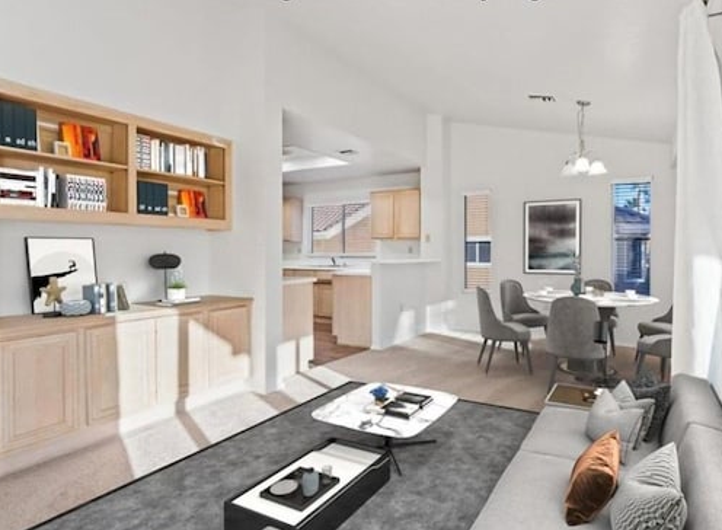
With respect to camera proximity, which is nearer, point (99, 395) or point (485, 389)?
point (99, 395)

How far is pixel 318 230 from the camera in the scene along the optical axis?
9113mm

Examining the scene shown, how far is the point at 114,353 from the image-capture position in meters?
3.22

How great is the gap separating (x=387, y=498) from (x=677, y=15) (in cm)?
323

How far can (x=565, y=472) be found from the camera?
1910 mm

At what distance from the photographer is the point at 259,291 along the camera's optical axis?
4.20 metres

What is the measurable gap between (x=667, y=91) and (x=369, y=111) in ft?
9.42

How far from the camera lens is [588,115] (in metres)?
5.33

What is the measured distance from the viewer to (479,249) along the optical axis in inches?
284

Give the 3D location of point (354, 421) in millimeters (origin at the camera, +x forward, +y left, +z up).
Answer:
(2590, 32, -820)

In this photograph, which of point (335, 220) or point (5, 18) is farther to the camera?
point (335, 220)

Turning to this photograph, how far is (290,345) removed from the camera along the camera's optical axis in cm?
480

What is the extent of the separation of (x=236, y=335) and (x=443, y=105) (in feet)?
12.9

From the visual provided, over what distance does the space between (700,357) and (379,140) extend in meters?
4.19

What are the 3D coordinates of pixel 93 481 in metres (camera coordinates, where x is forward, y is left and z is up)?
(2.62, 1.39, -1.13)

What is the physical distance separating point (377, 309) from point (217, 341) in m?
2.48

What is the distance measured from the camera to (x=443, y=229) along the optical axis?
7.15 meters

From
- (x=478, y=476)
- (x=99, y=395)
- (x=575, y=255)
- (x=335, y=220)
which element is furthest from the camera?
(x=335, y=220)

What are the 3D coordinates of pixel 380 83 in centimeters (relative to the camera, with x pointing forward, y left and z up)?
(578, -23, 203)

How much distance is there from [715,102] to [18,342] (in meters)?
3.68

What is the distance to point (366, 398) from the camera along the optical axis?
2964 millimetres

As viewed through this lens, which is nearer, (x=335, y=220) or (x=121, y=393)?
(x=121, y=393)

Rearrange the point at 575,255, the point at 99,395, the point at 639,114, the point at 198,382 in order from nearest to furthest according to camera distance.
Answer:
the point at 99,395 < the point at 198,382 < the point at 639,114 < the point at 575,255
